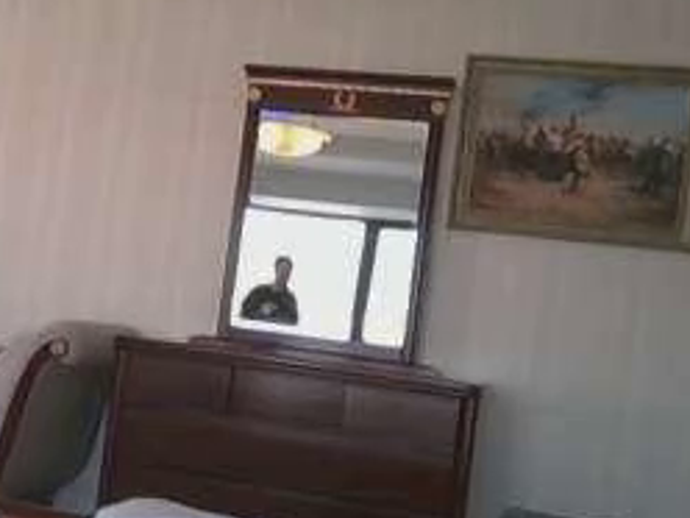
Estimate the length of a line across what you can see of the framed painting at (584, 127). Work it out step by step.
Physical span ~ 59.3 cm
Edge pixels: (574, 237), (591, 62)
Span in the image = sqrt((591 - 574)**2 + (237 - 62)**2) = 176 px
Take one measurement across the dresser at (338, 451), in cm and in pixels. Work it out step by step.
Physical span ~ 113.5 cm
Edge pixels: (109, 419), (467, 470)
Span in the image = sqrt((467 - 109)**2 + (470 - 419)**2) = 362 px
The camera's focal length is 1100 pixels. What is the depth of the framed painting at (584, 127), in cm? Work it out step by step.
Distance from the camera = focal length * physical span / span in the image = 1100 * 59.3 / 176 = 370.6 cm
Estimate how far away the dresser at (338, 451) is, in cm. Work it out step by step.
Distance from the camera = focal length * physical span / span in the image = 1100 * 113.5 / 362 = 344.9 cm
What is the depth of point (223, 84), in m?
4.050
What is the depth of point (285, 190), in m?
3.916
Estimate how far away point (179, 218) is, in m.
4.059
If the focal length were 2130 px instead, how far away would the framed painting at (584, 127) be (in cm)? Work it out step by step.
Distance from the camera = focal length * physical span / span in the image = 2130 * 59.3 / 176 = 717.7 cm
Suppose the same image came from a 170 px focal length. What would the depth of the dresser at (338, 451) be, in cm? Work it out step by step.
Distance from the camera = focal length * physical span / span in the image = 170 * 113.5 / 362 = 53.3 cm
